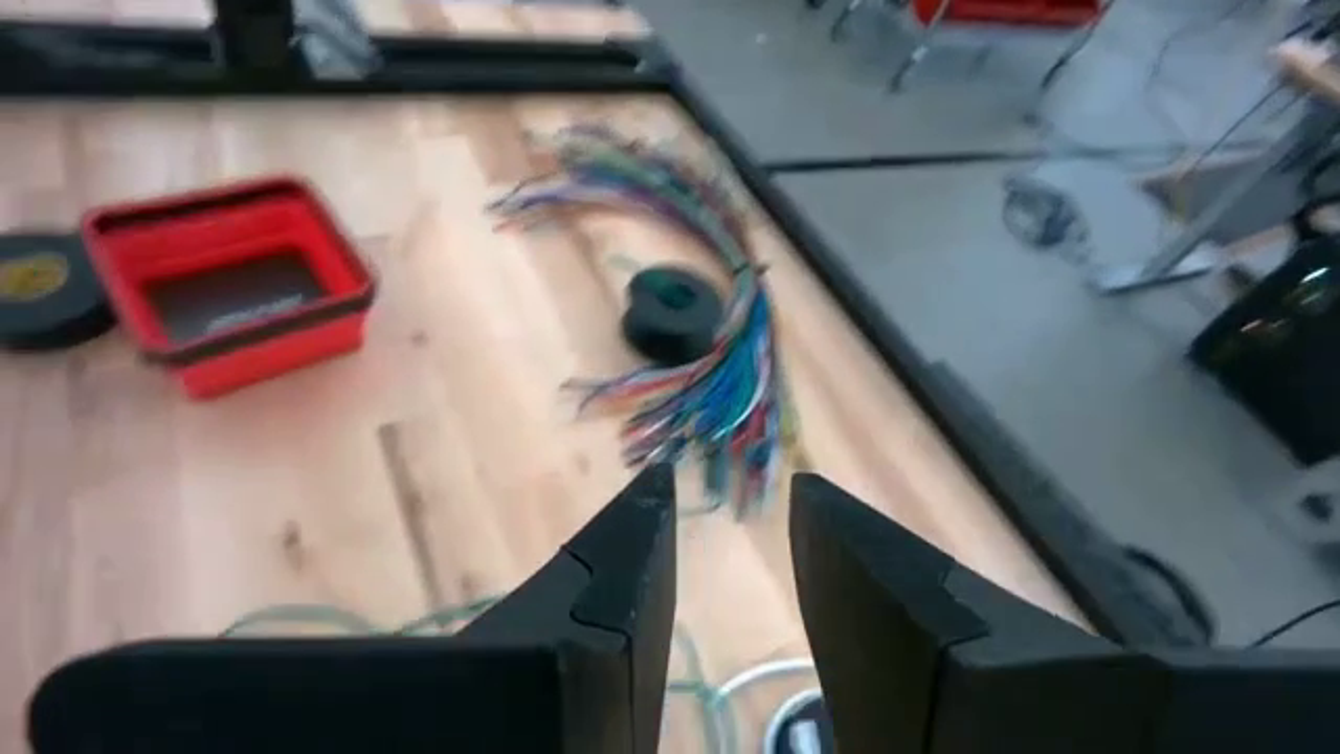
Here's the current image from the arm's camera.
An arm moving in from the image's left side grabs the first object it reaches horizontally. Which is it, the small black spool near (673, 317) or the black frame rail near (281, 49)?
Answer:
the black frame rail
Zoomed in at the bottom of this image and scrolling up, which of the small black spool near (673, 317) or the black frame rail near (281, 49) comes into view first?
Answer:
the small black spool
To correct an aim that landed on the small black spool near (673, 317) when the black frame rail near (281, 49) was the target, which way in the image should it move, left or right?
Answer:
left
